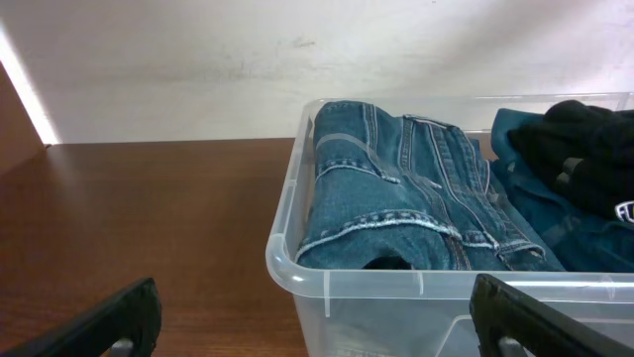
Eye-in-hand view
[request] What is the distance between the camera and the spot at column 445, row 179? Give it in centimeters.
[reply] Looks like 29.2 centimeters.
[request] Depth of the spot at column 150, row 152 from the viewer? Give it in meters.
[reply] I'd estimate 0.606 meters.
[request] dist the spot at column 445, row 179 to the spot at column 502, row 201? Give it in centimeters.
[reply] Looks like 5.7 centimeters.
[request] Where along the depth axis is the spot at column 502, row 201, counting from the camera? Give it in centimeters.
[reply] Approximately 29.3 centimeters.
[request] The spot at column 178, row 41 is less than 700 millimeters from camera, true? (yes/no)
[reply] yes
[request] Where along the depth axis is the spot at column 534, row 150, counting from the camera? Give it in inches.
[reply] Roughly 12.8 inches.
